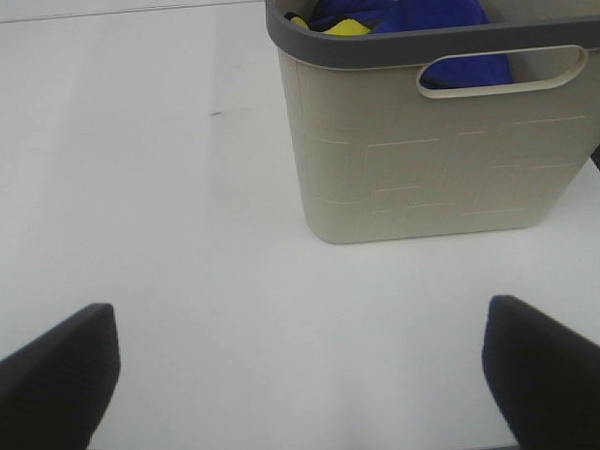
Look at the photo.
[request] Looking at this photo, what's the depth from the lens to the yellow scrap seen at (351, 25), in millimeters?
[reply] 499
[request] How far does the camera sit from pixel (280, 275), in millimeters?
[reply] 419
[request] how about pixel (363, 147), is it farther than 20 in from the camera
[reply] no
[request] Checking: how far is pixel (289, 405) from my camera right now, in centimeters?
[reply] 35.4
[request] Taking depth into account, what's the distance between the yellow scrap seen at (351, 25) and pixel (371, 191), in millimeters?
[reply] 226
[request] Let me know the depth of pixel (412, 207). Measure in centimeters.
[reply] 38.6
